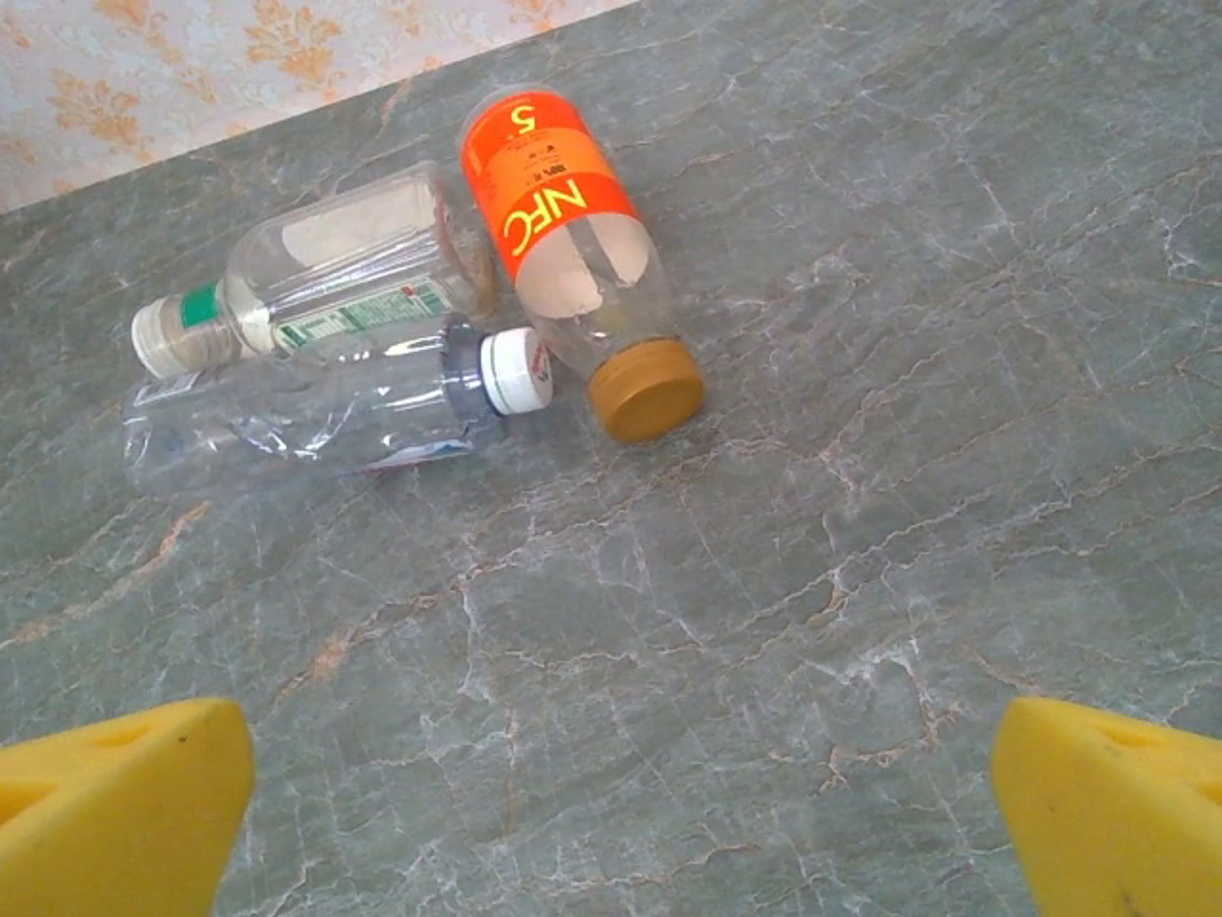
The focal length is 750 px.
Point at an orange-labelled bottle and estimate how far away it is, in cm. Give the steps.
Pixel: (575, 247)
Endpoints: (518, 294), (644, 231)
Size in the image = √((644 - 518)² + (294 - 231)²) = 141 px
True size ≈ 5.4 cm
Distance from the camera = focal length · true size / size in the image = 750 · 5.4 / 141 = 28.7 cm
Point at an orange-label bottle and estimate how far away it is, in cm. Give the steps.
Pixel: (537, 170)
Endpoints: (478, 204), (595, 143)
Size in the image = √((595 - 478)² + (204 - 143)²) = 132 px
True size ≈ 5.3 cm
Distance from the camera = focal length · true size / size in the image = 750 · 5.3 / 132 = 30.1 cm
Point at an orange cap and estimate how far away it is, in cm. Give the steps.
Pixel: (646, 390)
Endpoints: (598, 417), (693, 365)
Size in the image = √((693 - 598)² + (417 - 365)²) = 108 px
True size ≈ 3.8 cm
Distance from the camera = focal length · true size / size in the image = 750 · 3.8 / 108 = 26.4 cm
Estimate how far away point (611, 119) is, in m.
0.378
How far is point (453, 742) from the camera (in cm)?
26.5
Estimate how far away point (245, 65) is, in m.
0.441
